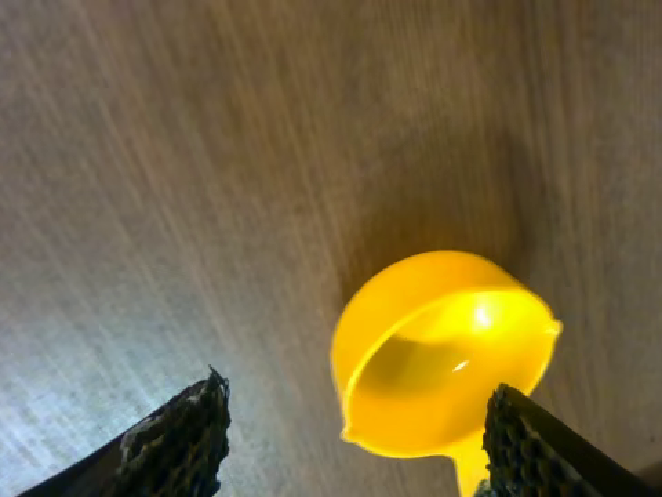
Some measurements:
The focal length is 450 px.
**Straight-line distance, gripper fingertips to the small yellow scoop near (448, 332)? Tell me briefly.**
6.8 cm.

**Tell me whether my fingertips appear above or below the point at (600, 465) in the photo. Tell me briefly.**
In the photo, the fingertips are above the point at (600, 465).

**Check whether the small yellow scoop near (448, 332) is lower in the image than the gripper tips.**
No.

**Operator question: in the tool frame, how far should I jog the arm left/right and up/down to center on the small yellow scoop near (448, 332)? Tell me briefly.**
Go 3.0 cm right and 2.3 cm down.

